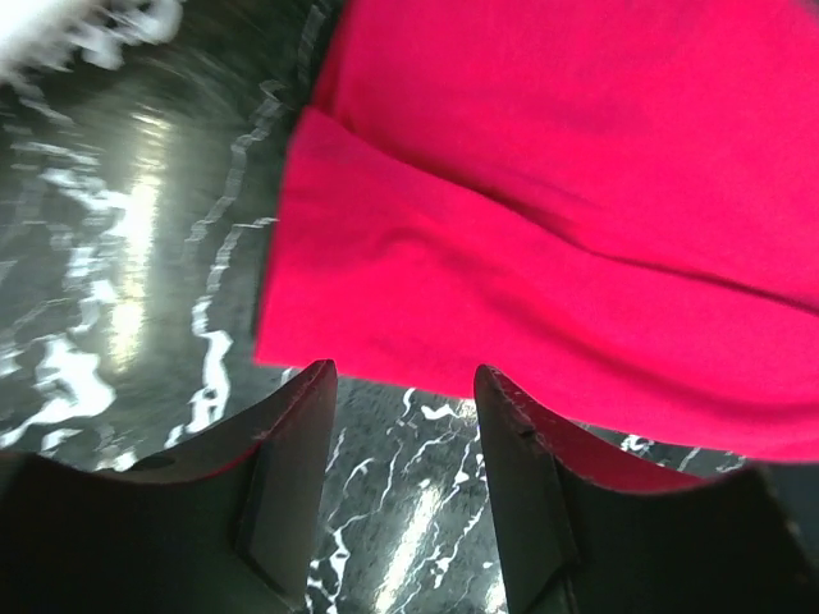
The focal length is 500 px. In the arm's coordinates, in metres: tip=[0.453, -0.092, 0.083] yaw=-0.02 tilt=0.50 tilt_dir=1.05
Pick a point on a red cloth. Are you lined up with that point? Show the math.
Red cloth: at (561, 192)
Spot straight below the gripper: (364, 288)
Offset right in the image ≈ 0.085 m
Offset up in the image ≈ 0.038 m
Image right, in the arm's axes = (cos(yaw), sin(yaw)) = (cos(-0.02), sin(-0.02)) = (1.000, -0.020)
Image up, in the arm's axes = (-sin(yaw), cos(yaw)) = (0.020, 1.000)
Move = offset right × image right + offset up × image up = 0.085 × (1.000, -0.020) + 0.038 × (0.020, 1.000) = (0.086, 0.036) m
Goal = tip + move = (0.453, -0.092) + (0.086, 0.036) = (0.539, -0.056) m
Length of the move = √(0.086² + 0.036²) = 0.093 m
Lined up (within 0.02 m)? 0.093 ≥ 0.02, so no
